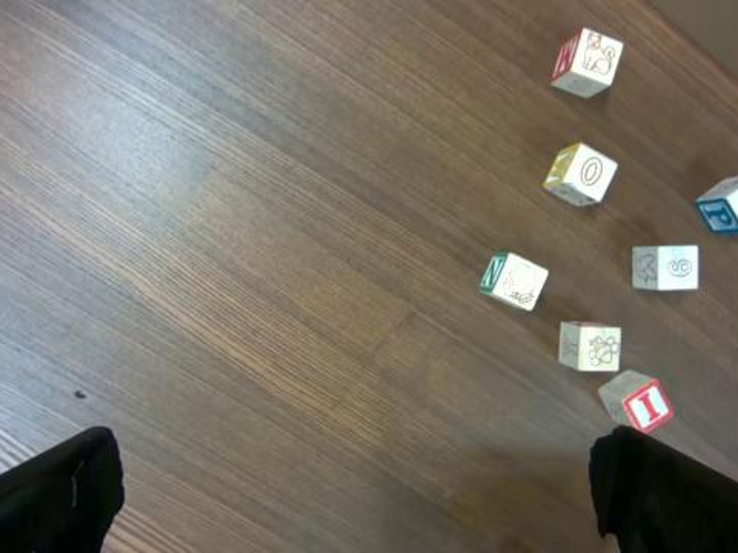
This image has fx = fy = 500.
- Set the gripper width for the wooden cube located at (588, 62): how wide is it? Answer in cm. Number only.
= 4.0
